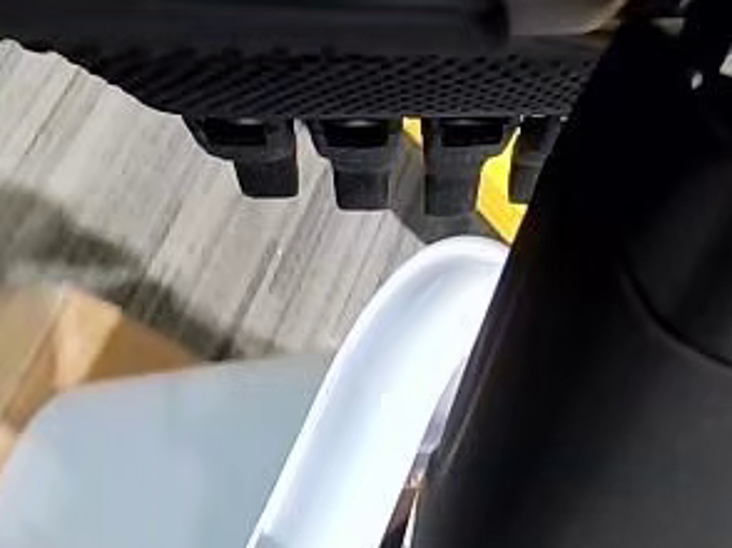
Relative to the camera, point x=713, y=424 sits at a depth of 0.056 m.
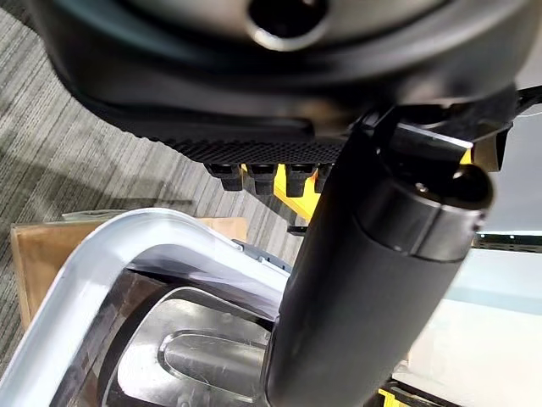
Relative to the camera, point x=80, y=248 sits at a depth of 0.161 m.
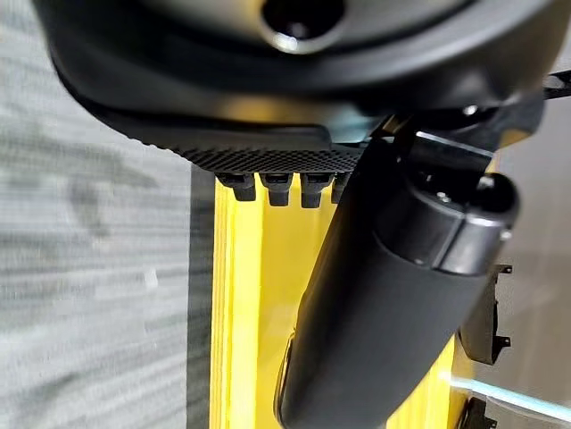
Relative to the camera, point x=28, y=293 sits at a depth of 0.455 m.
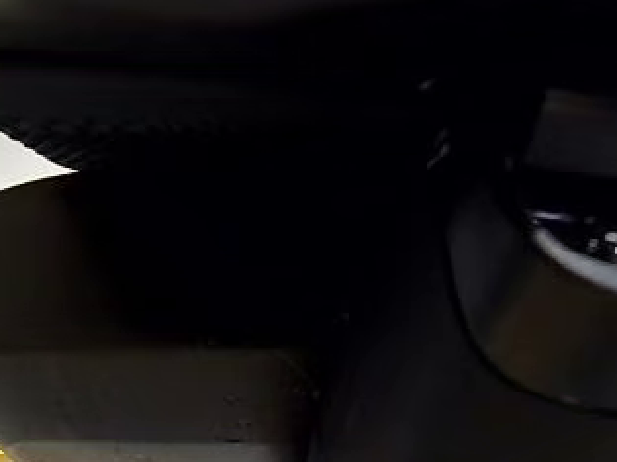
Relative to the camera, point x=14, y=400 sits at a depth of 0.100 m.
